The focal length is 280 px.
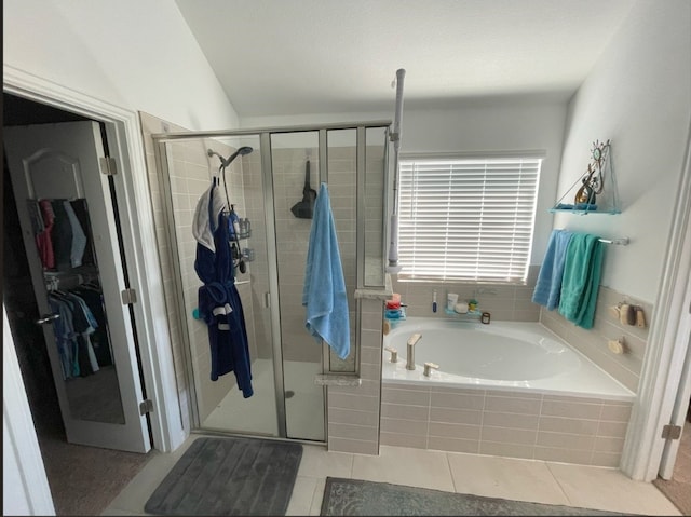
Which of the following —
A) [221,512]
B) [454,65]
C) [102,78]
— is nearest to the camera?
[221,512]

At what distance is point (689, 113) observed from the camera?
1.28 m

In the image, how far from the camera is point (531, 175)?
7.74 ft

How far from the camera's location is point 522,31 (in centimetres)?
167

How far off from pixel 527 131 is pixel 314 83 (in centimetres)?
173

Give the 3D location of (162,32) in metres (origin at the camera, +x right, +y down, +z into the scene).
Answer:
(-1.02, -1.26, 1.58)

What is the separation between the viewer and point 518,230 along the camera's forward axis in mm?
2439

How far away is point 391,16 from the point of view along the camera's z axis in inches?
64.5

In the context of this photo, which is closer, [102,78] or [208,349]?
[102,78]

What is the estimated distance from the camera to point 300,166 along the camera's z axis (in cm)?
167

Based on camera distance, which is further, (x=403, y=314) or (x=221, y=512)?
(x=403, y=314)

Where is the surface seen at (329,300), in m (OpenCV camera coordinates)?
(-0.08, 0.21, 1.41)

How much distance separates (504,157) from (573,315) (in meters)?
1.31

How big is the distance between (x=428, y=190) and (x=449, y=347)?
1.38 metres

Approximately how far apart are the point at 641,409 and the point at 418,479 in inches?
48.9

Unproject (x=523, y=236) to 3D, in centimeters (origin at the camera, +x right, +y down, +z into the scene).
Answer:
(154, -19, 244)

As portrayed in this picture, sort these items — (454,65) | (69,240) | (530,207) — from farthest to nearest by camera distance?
(530,207)
(454,65)
(69,240)

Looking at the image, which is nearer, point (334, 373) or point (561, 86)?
point (334, 373)

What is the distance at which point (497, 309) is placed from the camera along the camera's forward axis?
2.53 m

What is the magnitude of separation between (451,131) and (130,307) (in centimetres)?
257

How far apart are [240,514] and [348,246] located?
112 cm

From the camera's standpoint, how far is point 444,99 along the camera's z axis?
2.21 meters

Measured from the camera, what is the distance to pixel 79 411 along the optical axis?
170cm
